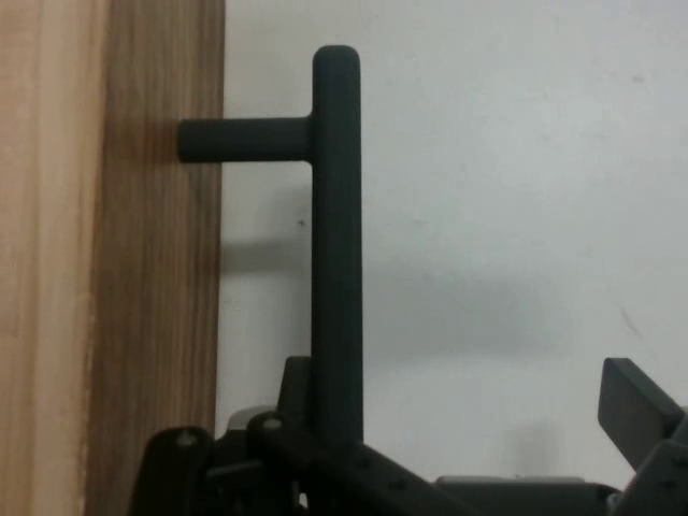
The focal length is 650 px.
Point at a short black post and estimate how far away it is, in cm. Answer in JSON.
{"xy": [242, 140], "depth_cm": 17.3}
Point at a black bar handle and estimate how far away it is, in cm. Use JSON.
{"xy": [337, 248], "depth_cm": 15.1}
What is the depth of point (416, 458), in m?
0.248
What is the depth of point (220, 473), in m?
0.119
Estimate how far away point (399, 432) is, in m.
0.249
